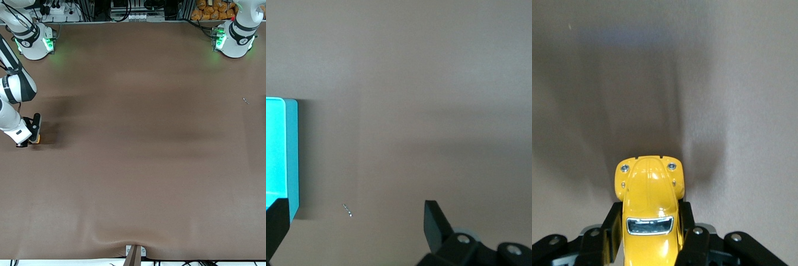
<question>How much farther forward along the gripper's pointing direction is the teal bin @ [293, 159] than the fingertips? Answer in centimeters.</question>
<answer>about 40.2 centimetres</answer>
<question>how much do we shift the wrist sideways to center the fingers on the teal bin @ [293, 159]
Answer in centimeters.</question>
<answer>left by 18.4 centimetres</answer>
